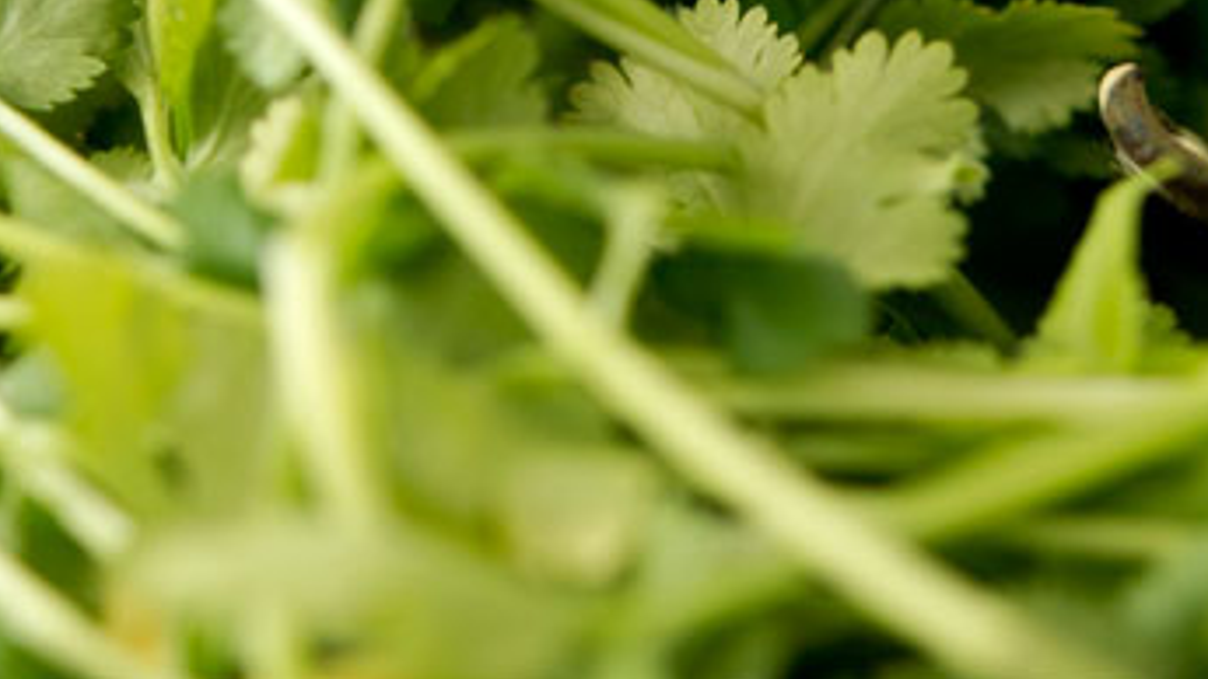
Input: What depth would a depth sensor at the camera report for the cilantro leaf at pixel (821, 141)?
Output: 208 millimetres
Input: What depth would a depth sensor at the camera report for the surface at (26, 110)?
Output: 219 millimetres
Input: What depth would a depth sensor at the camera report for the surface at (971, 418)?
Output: 192 millimetres
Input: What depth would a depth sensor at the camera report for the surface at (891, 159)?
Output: 207 millimetres
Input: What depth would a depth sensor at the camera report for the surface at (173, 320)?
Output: 191 millimetres
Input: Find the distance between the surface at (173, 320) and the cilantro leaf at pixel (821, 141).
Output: 36 millimetres
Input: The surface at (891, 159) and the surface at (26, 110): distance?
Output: 47 millimetres
